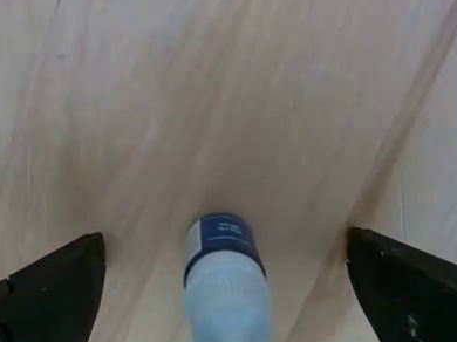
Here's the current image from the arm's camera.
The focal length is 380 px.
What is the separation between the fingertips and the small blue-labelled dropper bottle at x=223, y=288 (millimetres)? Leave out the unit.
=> 30
